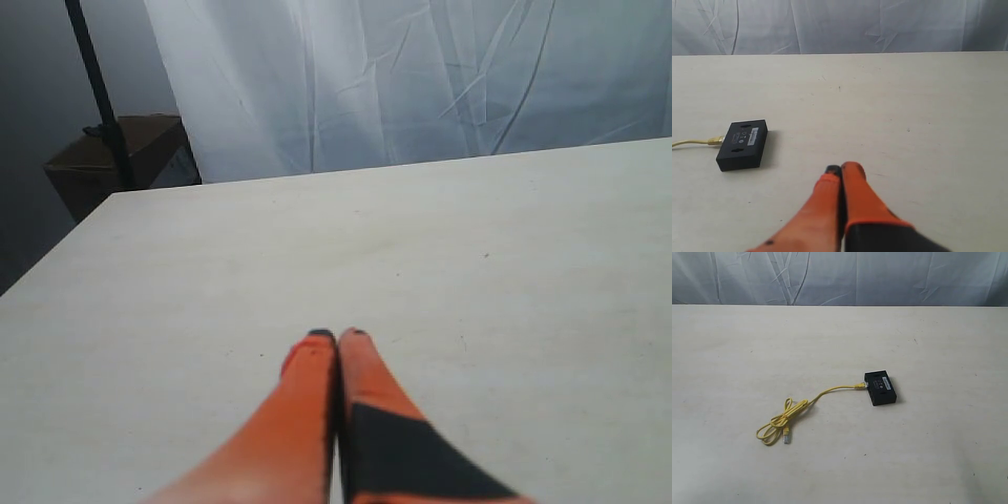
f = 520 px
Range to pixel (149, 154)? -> About 90.2 centimeters.
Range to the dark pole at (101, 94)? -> About 78.0 centimeters.
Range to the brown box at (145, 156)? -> About 89.4 centimeters.
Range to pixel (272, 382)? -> About 37.6 centimeters.
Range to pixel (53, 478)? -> About 33.1 centimeters.
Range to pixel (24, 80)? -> About 95.3 centimeters.
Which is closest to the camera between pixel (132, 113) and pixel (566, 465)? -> Pixel (566, 465).
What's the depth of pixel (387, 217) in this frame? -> About 56.4 centimeters.
